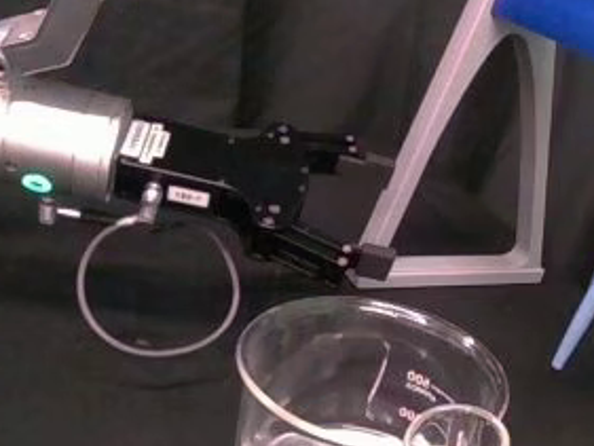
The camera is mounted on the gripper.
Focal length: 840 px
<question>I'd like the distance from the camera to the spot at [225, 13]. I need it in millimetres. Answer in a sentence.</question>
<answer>The spot at [225, 13] sits about 896 millimetres away.</answer>
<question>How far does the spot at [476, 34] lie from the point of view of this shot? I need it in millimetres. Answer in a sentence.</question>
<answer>That's 558 millimetres.</answer>
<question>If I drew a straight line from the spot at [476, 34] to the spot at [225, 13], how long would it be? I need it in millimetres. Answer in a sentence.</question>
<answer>It's about 400 millimetres.</answer>
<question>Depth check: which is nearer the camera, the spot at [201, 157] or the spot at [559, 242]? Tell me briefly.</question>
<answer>The spot at [201, 157].</answer>
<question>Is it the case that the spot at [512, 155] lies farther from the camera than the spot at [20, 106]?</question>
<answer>Yes.</answer>
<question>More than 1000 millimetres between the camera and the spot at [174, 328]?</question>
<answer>No.</answer>
